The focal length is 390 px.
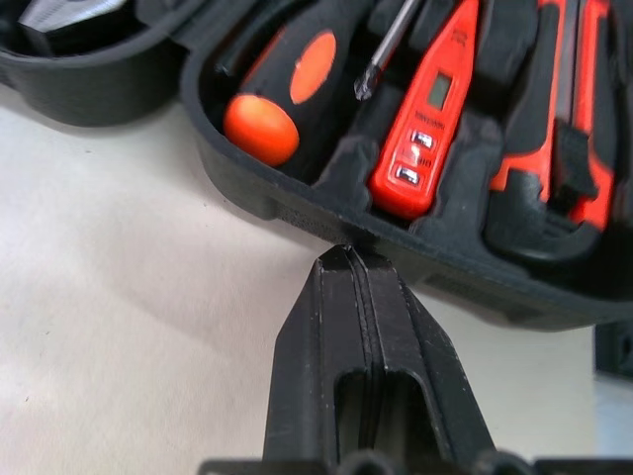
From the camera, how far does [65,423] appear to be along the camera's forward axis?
0.283ft

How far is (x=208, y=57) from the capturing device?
103mm

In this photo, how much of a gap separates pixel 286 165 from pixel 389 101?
0.038m

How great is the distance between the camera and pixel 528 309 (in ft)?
0.324

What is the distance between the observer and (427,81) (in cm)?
11.7

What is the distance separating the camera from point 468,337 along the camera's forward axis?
0.368 feet

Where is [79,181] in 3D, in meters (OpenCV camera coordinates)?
(-0.066, -0.016, 0.108)

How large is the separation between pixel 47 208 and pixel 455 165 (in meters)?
0.112

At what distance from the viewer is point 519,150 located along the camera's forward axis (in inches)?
4.45

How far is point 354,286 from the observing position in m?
0.072

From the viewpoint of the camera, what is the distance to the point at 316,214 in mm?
92

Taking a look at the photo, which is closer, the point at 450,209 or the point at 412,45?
the point at 450,209

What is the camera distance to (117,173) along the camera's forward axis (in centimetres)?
11.1

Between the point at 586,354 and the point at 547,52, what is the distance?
100 mm

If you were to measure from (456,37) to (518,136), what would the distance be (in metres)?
0.041

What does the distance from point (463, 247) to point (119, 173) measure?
0.315ft

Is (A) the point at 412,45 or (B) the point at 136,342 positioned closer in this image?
(B) the point at 136,342

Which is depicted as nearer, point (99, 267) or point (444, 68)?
point (99, 267)

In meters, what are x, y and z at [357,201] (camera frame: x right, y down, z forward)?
(0.010, -0.009, 0.097)

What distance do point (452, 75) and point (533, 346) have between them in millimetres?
86

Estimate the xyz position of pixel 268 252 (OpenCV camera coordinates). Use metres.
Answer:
(-0.013, 0.004, 0.109)
